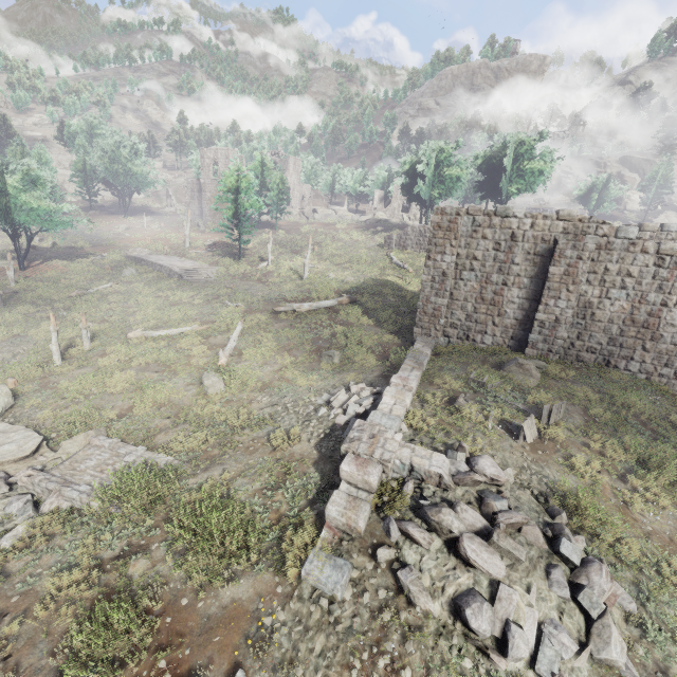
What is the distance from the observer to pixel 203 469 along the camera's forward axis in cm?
925

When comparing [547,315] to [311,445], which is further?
[547,315]

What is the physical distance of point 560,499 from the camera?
28.0 ft

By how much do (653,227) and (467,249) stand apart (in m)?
12.5

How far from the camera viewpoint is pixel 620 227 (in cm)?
1290

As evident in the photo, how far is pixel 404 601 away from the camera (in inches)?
243

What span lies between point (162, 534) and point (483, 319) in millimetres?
14564

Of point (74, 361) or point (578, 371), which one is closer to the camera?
point (578, 371)

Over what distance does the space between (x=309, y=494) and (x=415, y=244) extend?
108 feet

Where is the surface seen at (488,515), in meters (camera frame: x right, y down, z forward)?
(3.16, 3.74, 7.15)

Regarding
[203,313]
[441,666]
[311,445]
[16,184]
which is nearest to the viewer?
[441,666]

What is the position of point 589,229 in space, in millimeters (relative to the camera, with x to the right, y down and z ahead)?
(9880, -4306, 13312)

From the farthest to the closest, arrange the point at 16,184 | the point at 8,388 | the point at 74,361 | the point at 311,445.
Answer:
the point at 16,184
the point at 74,361
the point at 8,388
the point at 311,445

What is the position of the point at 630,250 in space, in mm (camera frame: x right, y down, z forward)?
(11267, -3402, 13039)

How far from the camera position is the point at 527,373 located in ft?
42.8

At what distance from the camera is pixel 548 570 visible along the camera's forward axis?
641 cm

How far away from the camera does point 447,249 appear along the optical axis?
15.2 meters

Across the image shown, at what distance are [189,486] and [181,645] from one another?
140 inches

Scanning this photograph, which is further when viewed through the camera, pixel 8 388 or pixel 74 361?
pixel 74 361

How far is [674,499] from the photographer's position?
891 centimetres

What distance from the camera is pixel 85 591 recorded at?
6.12 m

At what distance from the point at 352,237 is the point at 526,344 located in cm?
3220

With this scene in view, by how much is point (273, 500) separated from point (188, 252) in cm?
3705
